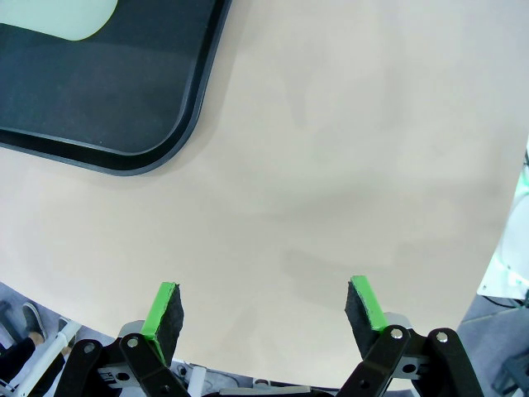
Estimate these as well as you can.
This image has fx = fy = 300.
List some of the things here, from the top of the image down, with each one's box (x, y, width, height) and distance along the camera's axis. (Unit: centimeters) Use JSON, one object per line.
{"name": "black tray", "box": [0, 0, 231, 175], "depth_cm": 20.0}
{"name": "light green plastic object", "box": [350, 275, 38, 57], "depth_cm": 10.0}
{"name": "light green plastic object", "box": [141, 282, 36, 77], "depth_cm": 9.8}
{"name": "shoe", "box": [22, 302, 25, 40], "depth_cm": 120.7}

